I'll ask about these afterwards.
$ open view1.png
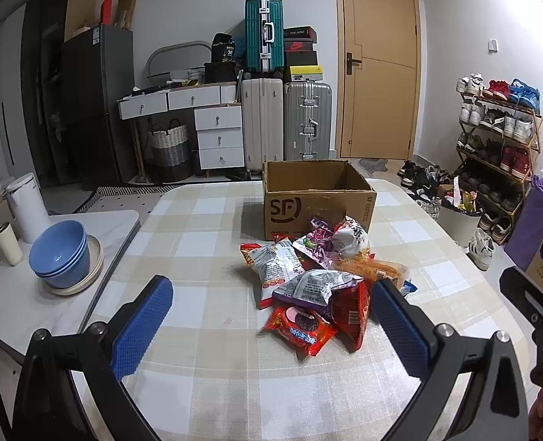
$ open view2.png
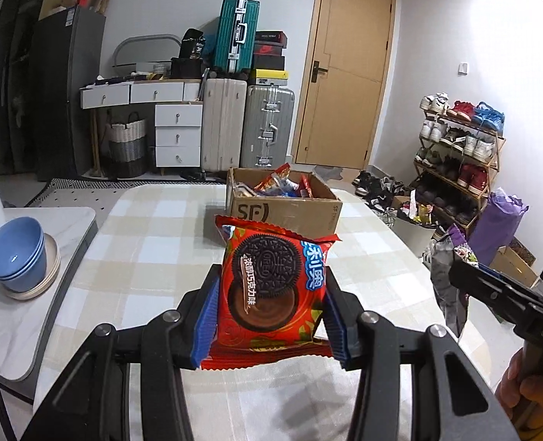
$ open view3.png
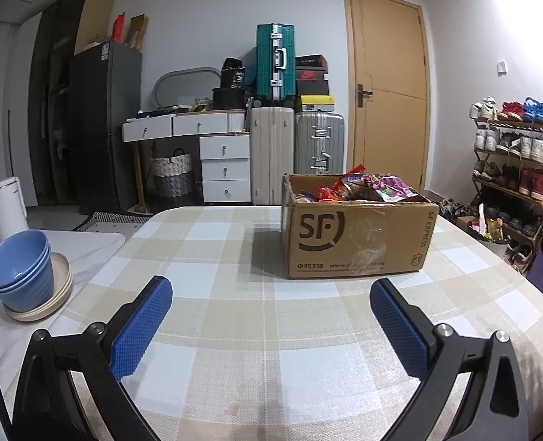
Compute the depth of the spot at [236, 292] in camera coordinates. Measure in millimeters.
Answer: The spot at [236, 292] sits 276 mm from the camera.
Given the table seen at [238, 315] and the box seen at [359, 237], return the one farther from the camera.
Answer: Of the table seen at [238, 315] and the box seen at [359, 237], the more remote from the camera is the box.
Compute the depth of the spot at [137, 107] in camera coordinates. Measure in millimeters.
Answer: By my estimate, the spot at [137, 107] is 1802 mm from the camera.
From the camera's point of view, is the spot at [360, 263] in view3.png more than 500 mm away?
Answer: no
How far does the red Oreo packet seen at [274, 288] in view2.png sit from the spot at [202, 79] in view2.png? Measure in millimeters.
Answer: Measured point to point, the spot at [202, 79] in view2.png and the red Oreo packet seen at [274, 288] in view2.png are 1844 mm apart.
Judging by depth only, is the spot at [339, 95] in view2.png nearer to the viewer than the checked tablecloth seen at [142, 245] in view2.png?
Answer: no
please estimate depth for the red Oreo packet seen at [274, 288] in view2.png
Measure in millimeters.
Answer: The image puts the red Oreo packet seen at [274, 288] in view2.png at a depth of 100 mm.
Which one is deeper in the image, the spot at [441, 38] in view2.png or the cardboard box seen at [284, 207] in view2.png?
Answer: For the cardboard box seen at [284, 207] in view2.png versus the spot at [441, 38] in view2.png, the deeper object is the spot at [441, 38] in view2.png.
